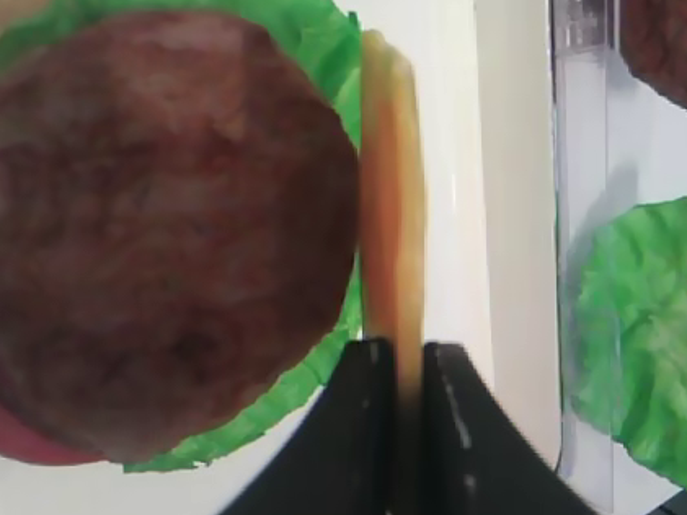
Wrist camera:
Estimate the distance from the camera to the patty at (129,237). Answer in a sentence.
It's 6.3 inches away.
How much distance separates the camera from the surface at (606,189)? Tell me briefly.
About 11.9 inches from the camera.
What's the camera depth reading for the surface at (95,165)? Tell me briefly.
Depth: 6.1 inches.
